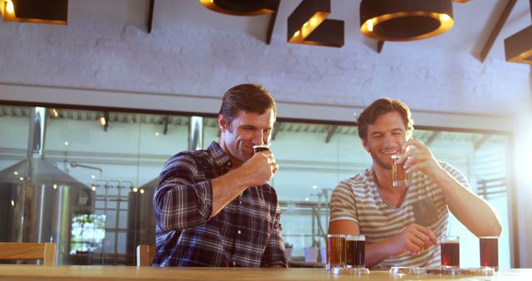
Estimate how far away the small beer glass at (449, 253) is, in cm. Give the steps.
Edges: (450, 236), (449, 266)
Real size ~ 8.3 cm
Size in the image = sqrt((450 - 449)**2 + (266 - 236)**2) = 30 px
Focal length ~ 630 px
Depth = focal length * real size / size in the image = 630 * 8.3 / 30 = 174.3 cm
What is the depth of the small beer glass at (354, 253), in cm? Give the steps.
Edges: (355, 235), (355, 267)
Real size ~ 8.4 cm
Size in the image = 267 - 235 = 32 px
Depth = focal length * real size / size in the image = 630 * 8.4 / 32 = 165.4 cm
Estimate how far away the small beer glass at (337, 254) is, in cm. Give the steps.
Edges: (330, 234), (330, 270)
Real size ~ 9.6 cm
Size in the image = 270 - 234 = 36 px
Depth = focal length * real size / size in the image = 630 * 9.6 / 36 = 168.0 cm
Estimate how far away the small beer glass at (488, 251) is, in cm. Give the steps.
Edges: (495, 236), (495, 271)
Real size ~ 9.8 cm
Size in the image = 271 - 236 = 35 px
Depth = focal length * real size / size in the image = 630 * 9.8 / 35 = 176.4 cm
